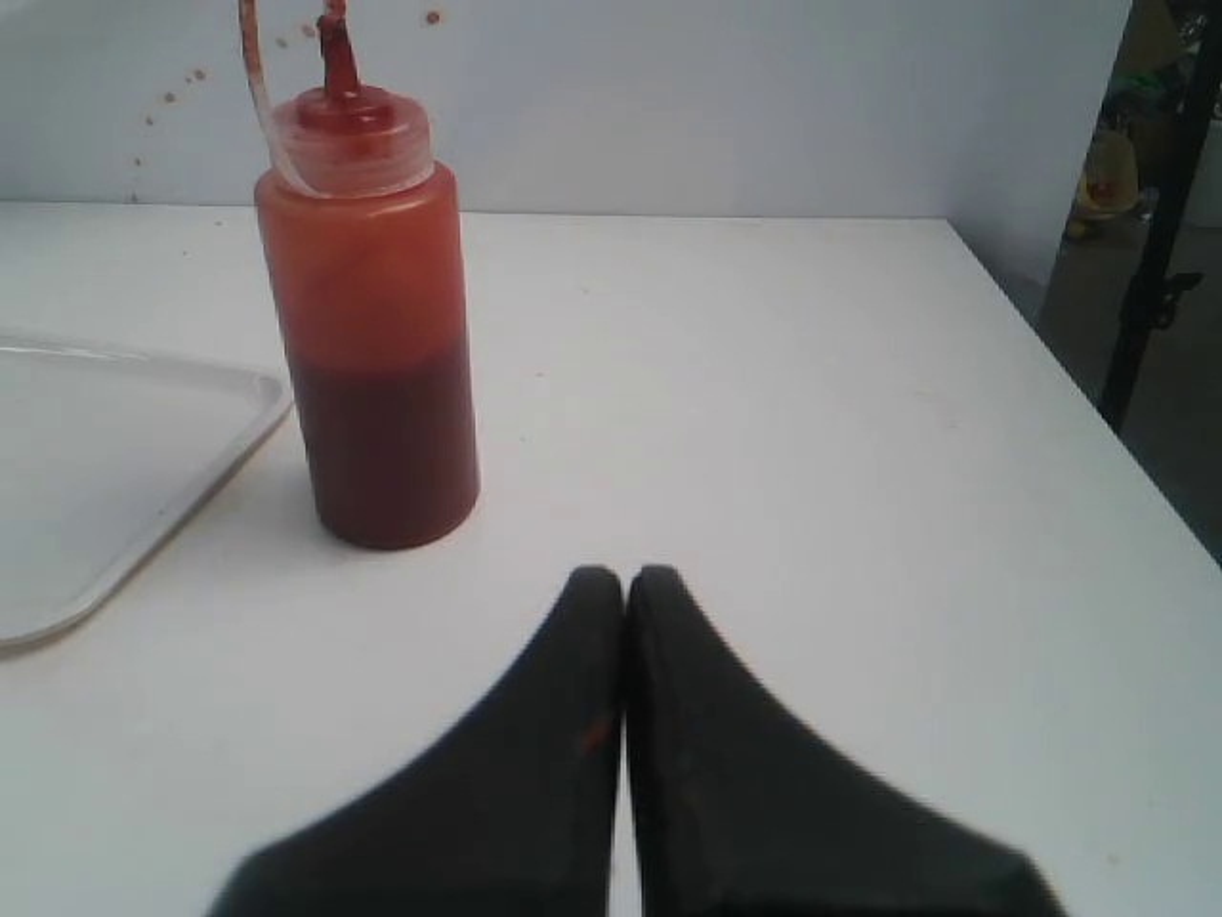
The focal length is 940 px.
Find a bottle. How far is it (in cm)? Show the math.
Pixel: (371, 316)
Opposite edges: (271, 279), (463, 262)
Span in the image = sqrt((463 - 271)^2 + (279 - 262)^2) = 193 px
Actual span: about 6.6 cm
Depth = focal length * actual span / span in the image = 940 * 6.6 / 193 = 32.1 cm
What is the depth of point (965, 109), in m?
0.64
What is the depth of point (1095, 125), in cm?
64.1
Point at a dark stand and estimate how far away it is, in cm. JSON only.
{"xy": [1158, 249], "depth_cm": 74.0}
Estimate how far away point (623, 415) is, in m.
0.47
